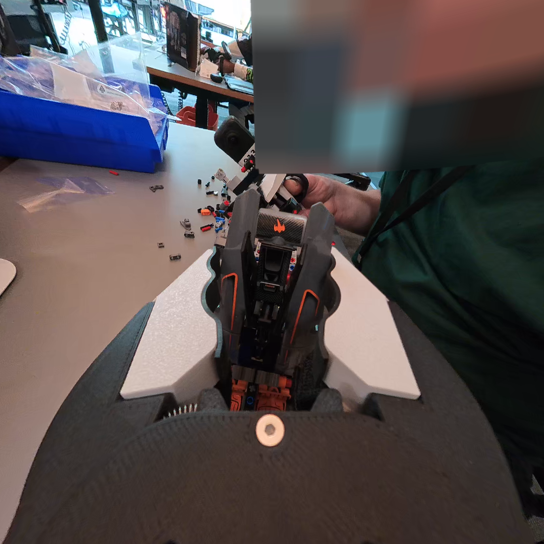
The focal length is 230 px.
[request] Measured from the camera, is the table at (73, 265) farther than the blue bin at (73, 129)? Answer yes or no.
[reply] no
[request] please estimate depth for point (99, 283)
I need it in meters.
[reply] Estimated at 0.275 meters.
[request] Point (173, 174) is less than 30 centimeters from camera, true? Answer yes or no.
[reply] no
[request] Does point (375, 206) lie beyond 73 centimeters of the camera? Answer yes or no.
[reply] no
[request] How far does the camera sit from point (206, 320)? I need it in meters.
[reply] It's roughly 0.081 meters from the lens.
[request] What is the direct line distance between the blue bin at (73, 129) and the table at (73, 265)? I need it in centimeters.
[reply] roughly 25.3 centimeters
